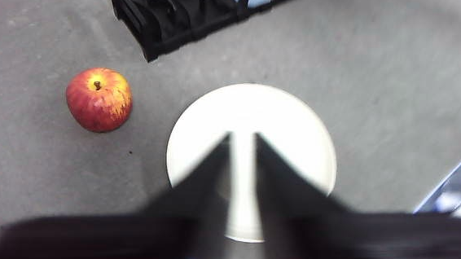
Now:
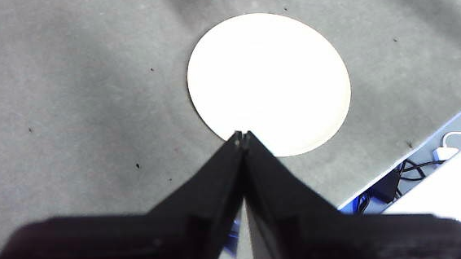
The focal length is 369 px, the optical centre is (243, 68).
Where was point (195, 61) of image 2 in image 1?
[175, 139]
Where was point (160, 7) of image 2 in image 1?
[139, 85]
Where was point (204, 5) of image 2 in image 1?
[184, 79]
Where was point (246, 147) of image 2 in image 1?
on the gripper
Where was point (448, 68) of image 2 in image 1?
[432, 127]
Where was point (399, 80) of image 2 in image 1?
[384, 143]
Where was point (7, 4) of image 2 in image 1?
out of view
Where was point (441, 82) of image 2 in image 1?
[426, 143]
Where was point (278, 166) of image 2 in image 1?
on the gripper
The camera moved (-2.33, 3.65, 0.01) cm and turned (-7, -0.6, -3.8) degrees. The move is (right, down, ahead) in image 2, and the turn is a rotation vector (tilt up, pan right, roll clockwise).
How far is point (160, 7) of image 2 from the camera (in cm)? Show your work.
Same point in image 1: (139, 85)
Lens distortion: small
With the camera's turn undone = (139, 85) rotated by (7, 0.6, 3.8) degrees = (143, 33)
Disparity in y = 33 − 7 = 26 px
Pixels from centre = 33 − 68 = -35 px
Depth = (focal length × move down − pixels from centre × move ahead) / disparity = (369 × 3.65 − (-35) × 0.01) / 26 = (1346.85 − (-0.35)) / 26 = 1347.2 / 26 = 51.8 cm
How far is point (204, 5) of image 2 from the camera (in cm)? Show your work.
Same point in image 1: (184, 79)
Lens distortion: small
With the camera's turn undone = (184, 79) rotated by (7, 0.6, 3.8) degrees = (189, 30)
Disparity in y = 30 − 5 = 25 px
Pixels from centre = 30 − 68 = -38 px
Depth = (focal length × move down − pixels from centre × move ahead) / disparity = (369 × 3.65 − (-38) × 0.01) / 25 = (1346.85 − (-0.38)) / 25 = 1347.23 / 25 = 53.9 cm
